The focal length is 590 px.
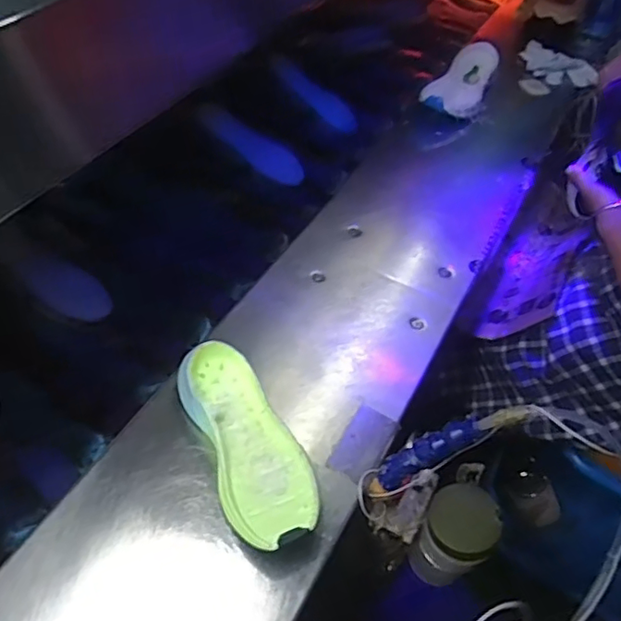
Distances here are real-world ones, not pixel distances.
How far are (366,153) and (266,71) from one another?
0.24 metres

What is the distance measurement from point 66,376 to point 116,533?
0.23 metres

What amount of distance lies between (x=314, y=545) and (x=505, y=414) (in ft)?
0.71

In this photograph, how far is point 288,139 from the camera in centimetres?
112.2

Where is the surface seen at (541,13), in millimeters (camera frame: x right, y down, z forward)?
(500, -645, 1272)

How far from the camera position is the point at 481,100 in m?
1.09

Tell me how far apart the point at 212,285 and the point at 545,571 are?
2.955ft

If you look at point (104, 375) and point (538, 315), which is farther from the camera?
point (538, 315)

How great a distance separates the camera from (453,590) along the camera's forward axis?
931mm

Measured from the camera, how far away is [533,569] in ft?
3.87

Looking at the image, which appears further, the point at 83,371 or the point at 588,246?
the point at 588,246

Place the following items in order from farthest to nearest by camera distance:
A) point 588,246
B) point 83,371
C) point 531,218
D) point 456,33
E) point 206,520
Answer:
point 456,33 → point 531,218 → point 588,246 → point 83,371 → point 206,520

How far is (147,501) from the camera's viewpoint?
55.4 centimetres

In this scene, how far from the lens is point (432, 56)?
1455 mm

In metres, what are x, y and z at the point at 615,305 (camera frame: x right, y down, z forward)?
(0.411, -0.007, 0.790)

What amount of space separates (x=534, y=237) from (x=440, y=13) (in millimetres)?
726

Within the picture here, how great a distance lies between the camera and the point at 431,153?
3.406ft

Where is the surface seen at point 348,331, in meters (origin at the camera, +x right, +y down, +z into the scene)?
(0.047, 0.025, 0.714)

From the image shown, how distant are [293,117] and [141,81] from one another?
0.40m

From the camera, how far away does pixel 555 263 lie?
0.99m

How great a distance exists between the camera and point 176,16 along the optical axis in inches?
30.57

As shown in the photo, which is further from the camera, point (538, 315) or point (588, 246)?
point (588, 246)

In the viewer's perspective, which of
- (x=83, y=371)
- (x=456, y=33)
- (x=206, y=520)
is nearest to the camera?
(x=206, y=520)
